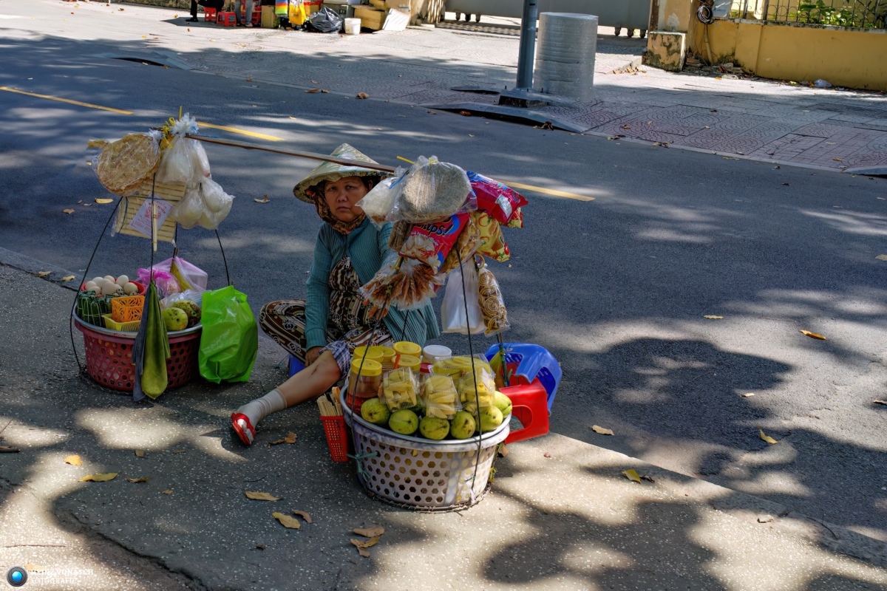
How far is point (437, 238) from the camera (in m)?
3.17
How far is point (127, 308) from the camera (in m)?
3.90
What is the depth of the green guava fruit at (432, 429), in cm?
311.1
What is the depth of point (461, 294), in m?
3.48
